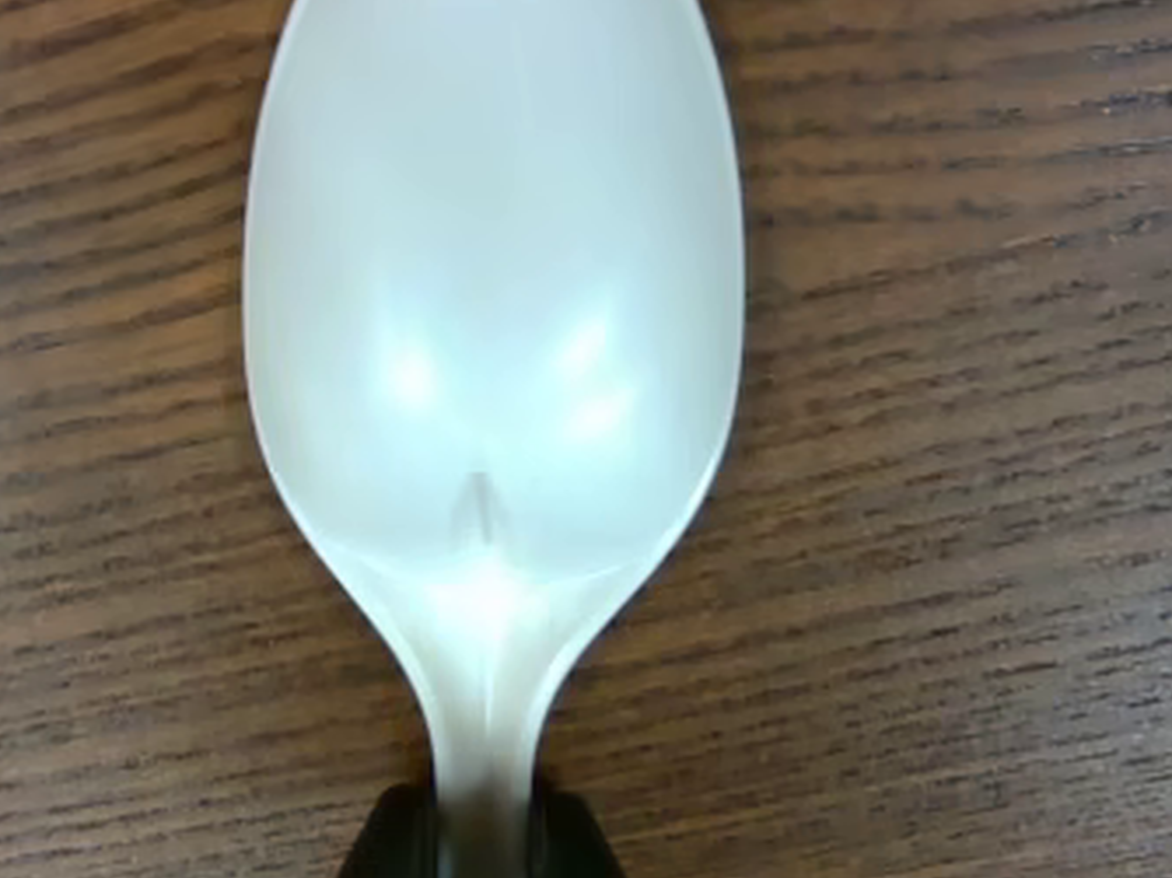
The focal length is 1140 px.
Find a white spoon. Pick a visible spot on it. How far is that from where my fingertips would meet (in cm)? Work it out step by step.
Where the fingertips would meet: at (480, 843), depth ≈ 9.5 cm
White spoon: at (498, 197), depth ≈ 8.1 cm
Forward = object depth - fingertip depth = 8.1 - 9.5 = -1.4 cm
Right of the fingertips ≈ 0.1 cm
Down from the fingertips ≈ -5.1 cm
Straight-line distance = sqrt(forward^2 + right^2 + down^2) = sqrt((-1.4)^2 + 0.1^2 + (-5.1)^2) = 5.3 cm
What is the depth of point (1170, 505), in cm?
9.0
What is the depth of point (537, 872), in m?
0.078
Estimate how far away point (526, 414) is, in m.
0.084
